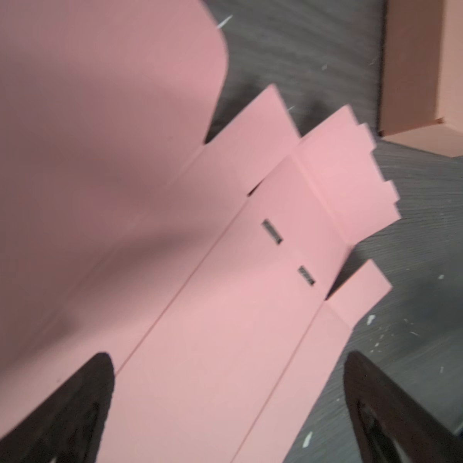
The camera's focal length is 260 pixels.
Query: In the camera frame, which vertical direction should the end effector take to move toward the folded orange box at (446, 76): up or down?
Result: up
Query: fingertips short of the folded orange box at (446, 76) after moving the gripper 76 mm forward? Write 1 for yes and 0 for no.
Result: 1
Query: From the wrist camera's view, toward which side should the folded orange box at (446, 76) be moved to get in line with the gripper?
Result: left
